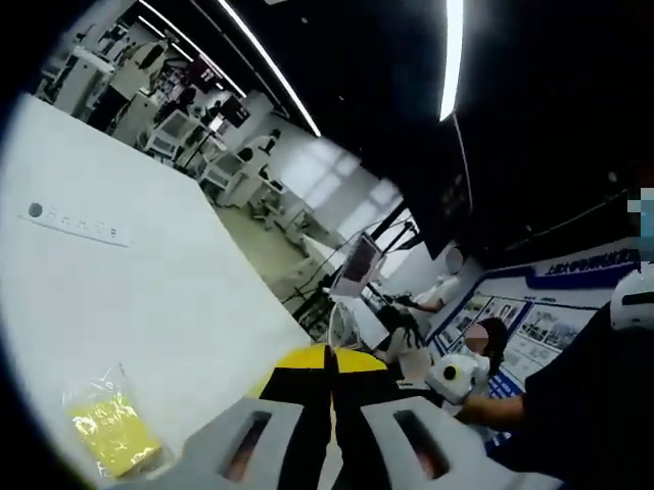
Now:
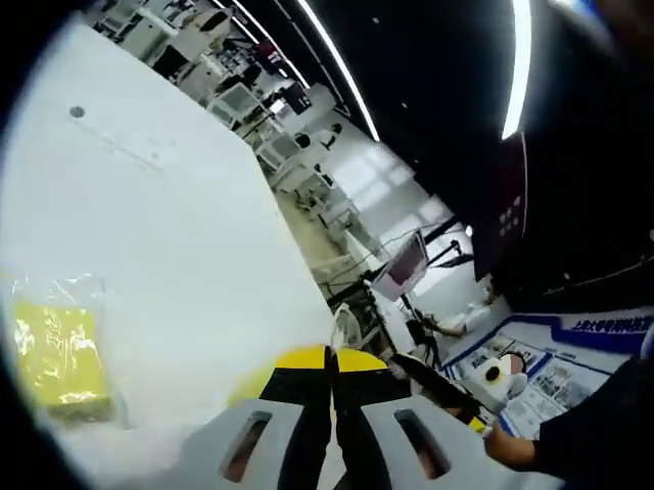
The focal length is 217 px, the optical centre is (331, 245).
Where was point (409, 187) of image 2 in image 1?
[358, 175]
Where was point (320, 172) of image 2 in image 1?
[268, 179]
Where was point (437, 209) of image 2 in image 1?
[389, 192]
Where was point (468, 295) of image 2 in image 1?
[437, 266]
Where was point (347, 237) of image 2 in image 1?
[305, 240]
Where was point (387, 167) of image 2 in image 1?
[334, 160]
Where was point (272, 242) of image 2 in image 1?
[234, 275]
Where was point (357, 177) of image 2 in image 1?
[305, 175]
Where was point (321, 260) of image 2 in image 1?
[287, 266]
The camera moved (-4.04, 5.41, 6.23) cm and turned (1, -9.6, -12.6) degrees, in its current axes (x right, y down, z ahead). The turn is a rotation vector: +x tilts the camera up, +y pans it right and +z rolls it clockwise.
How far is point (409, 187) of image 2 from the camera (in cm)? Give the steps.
Match in image 1: (358, 175)
Lens distortion: small
Corrected for the turn = (358, 175) rotated by (-1, 9.6, 12.6) degrees = (411, 188)
Disparity in x = 411 - 409 = 2 px, too small to triangulate
Depth ≈ 492.9 cm
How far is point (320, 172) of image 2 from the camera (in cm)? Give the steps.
Match in image 1: (268, 179)
Lens distortion: small
Corrected for the turn = (268, 179) rotated by (-1, 9.6, 12.6) degrees = (321, 177)
Disparity in y = 177 - 172 = 5 px, too small to triangulate
Depth ≈ 482.6 cm
